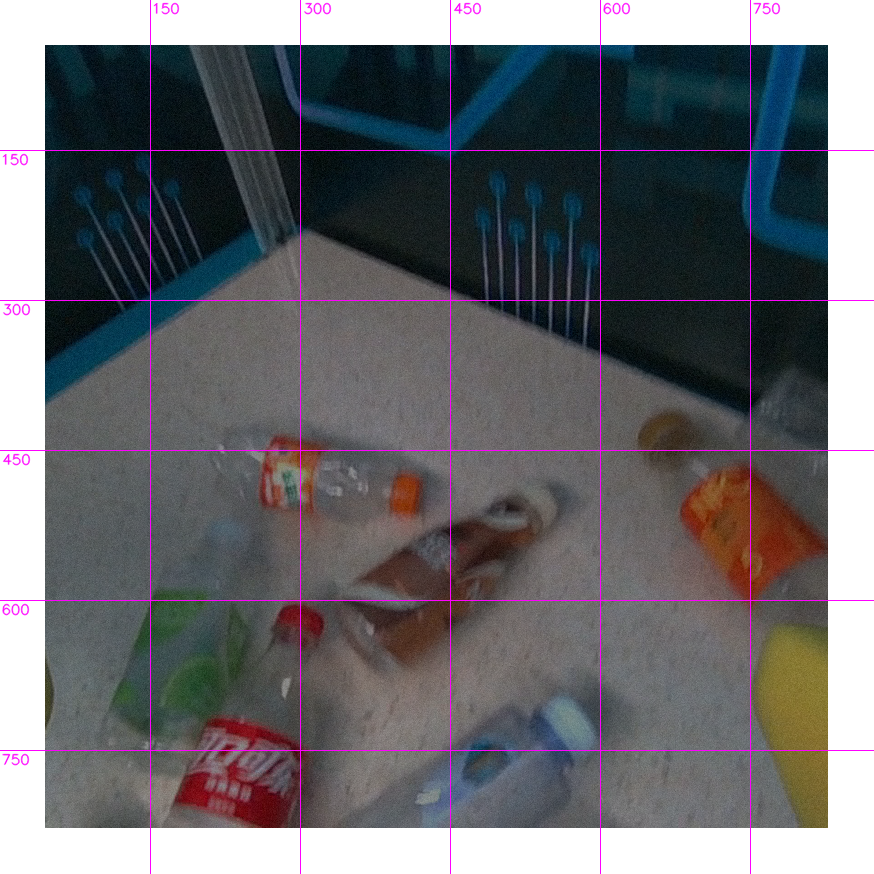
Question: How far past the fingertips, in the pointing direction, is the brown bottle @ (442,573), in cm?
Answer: The brown bottle @ (442,573) is 26.9cm ahead.

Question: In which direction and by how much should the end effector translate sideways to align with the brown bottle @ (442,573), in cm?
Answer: It comes to 2.9cm to the right.

